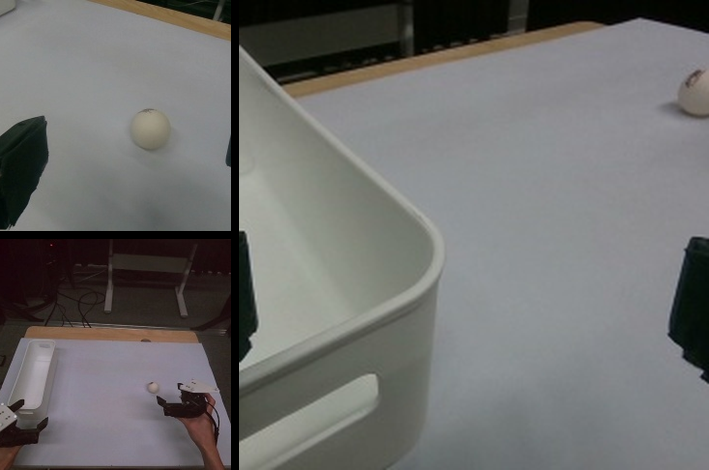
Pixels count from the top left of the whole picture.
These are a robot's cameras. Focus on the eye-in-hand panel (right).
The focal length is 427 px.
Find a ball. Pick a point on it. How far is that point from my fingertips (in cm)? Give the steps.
Where the fingertips would meet: pixel (459, 263), depth ~ 11.4 cm
Ball: pixel (704, 93), depth ~ 36.6 cm
Ahead = object depth - fingertip depth = 36.6 - 11.4 = 25.2 cm
Right of the fingertips ~ 23.4 cm
Down from the fingertips ~ -13.1 cm
Straight-line distance = sqrt(ahead**2 + right**2 + down**2) = sqrt(25.2**2 + 23.4**2 + (-13.1)**2) = 36.8 cm
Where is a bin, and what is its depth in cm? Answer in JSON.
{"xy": [332, 208], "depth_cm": 18.1}
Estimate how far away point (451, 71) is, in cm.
48.1
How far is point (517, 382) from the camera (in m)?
0.19
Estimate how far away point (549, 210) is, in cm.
28.1
